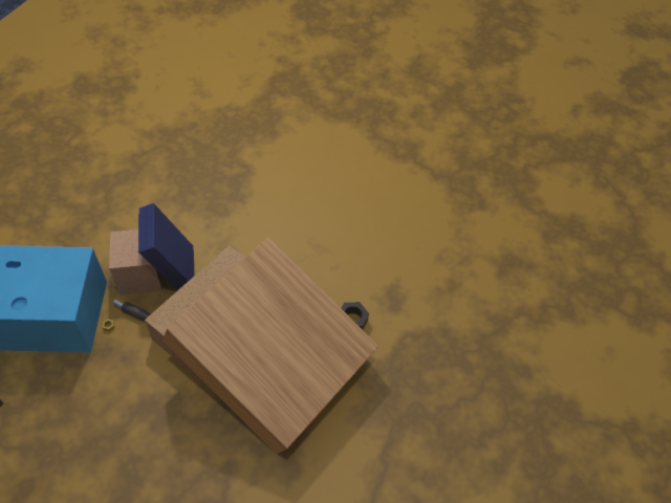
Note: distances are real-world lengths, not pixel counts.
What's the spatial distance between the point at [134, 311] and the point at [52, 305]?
Approximately 7.7 centimeters.
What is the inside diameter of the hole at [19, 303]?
Approximately 1.3 centimeters.
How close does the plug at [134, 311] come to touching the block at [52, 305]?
Approximately 1.2 centimeters.
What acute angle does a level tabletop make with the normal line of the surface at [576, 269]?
Approximately 90°.
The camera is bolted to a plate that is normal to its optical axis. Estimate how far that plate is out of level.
Approximately 35°.
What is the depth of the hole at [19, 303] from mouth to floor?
Approximately 0.4 centimeters.
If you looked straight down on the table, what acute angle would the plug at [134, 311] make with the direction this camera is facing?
Approximately 66°.
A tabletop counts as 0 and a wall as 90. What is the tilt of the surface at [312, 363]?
Approximately 21°.
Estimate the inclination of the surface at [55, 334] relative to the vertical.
Approximately 0°.
